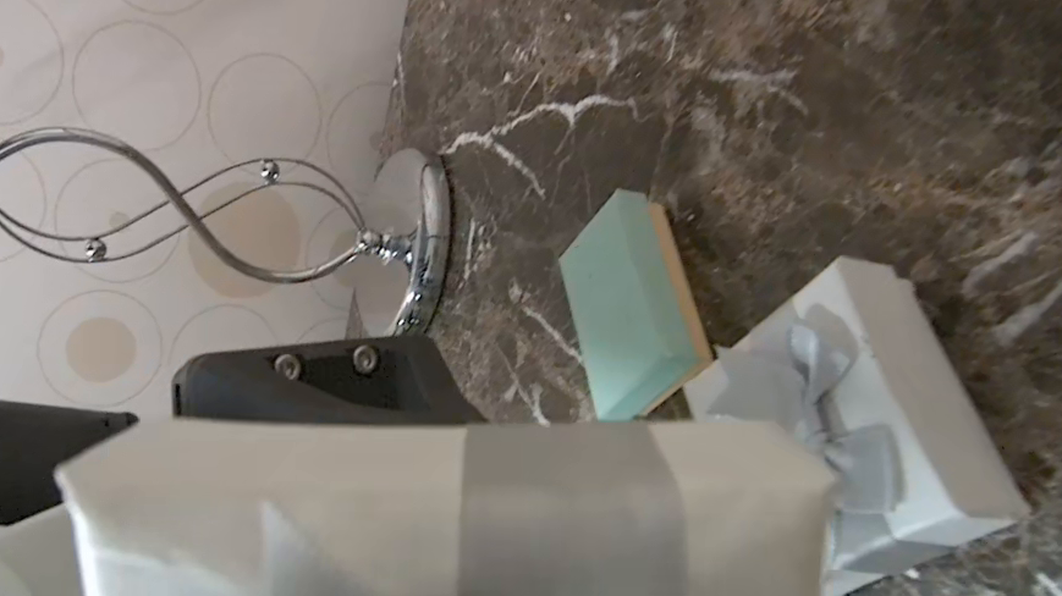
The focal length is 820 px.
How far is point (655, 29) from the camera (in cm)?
39.5
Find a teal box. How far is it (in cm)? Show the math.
Location: (627, 288)
Edges: (574, 322), (686, 285)
Apparent size = sqrt((686 - 574)^2 + (322 - 285)^2) = 118 px
True size: about 5.2 cm
Distance = focal length * true size / apparent size = 820 * 5.2 / 118 = 36.1 cm
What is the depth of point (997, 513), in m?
0.211
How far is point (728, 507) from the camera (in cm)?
7.4
